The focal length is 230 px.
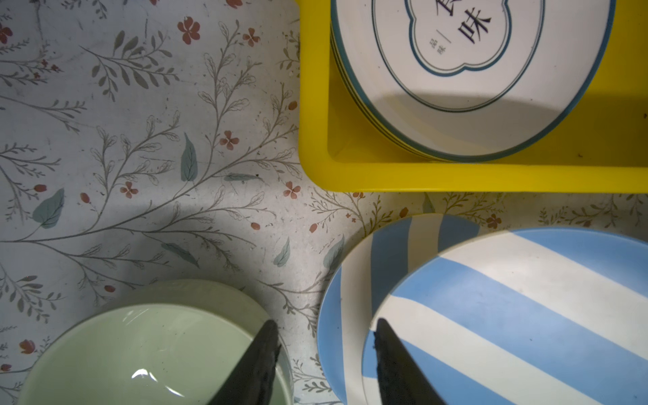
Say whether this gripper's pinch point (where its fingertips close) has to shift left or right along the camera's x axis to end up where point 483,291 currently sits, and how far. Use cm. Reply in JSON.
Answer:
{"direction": "right", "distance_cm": 9.5}

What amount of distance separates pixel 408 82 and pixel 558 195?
189 mm

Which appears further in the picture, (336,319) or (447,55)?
(336,319)

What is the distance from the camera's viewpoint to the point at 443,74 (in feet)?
0.55

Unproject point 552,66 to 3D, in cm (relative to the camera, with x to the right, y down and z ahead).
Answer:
(16.9, -9.4, 16.8)

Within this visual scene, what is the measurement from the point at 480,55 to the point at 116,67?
27.0cm

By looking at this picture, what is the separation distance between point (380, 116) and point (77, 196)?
0.24 metres

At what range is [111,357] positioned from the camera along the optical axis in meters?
0.17

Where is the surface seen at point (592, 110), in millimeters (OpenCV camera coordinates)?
(242, -78, 205)

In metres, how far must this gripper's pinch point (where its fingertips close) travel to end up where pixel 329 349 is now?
0.14

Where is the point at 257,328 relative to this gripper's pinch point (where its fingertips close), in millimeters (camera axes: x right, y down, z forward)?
(-42, 24, 51)

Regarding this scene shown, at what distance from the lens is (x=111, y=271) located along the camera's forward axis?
18.7cm

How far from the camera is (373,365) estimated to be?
15.6 centimetres

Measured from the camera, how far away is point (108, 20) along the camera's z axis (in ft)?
0.54

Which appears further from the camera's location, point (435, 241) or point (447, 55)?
point (435, 241)

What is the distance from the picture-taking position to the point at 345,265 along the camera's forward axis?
19.9 centimetres

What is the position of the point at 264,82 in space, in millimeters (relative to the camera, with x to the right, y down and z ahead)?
(-48, -90, 181)

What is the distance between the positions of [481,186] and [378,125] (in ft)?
0.25

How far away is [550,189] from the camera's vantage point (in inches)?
4.27

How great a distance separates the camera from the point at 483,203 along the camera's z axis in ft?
0.70

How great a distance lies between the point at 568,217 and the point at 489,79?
16.3 cm

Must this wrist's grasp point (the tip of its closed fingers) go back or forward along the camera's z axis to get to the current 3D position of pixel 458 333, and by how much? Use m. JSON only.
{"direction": "forward", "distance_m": 0.049}

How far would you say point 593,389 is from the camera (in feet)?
0.45

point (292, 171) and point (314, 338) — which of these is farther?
point (314, 338)

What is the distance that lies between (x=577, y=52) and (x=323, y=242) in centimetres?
23.0
